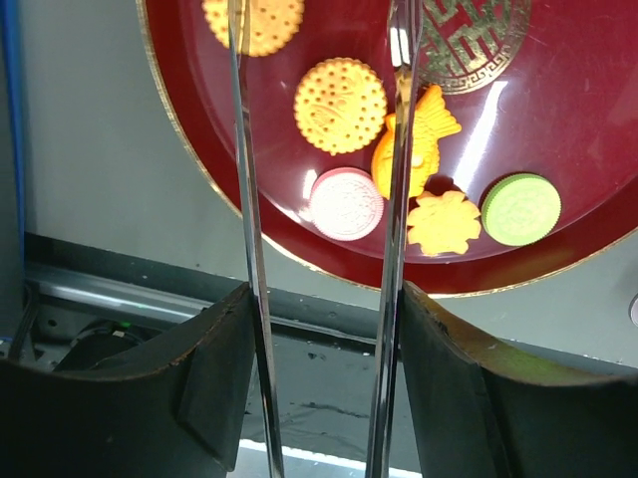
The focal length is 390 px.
> How far forward until the jaws are level with the pink round near (x=346, y=201)?
A: 8.4 cm
B: 13.5 cm
A: 8.4 cm
> 17 cm forward along the gripper axis — would that still leave it short of the red plate near (x=539, y=75)?
A: Yes
B: No
B: No
> the depth at the green round near (x=521, y=206)?
A: 14.6 cm
B: 22.6 cm
B: 22.6 cm
> Which direction and how far sideways to align the fingertips with the pink round near (x=346, y=201)?
right 1.1 cm
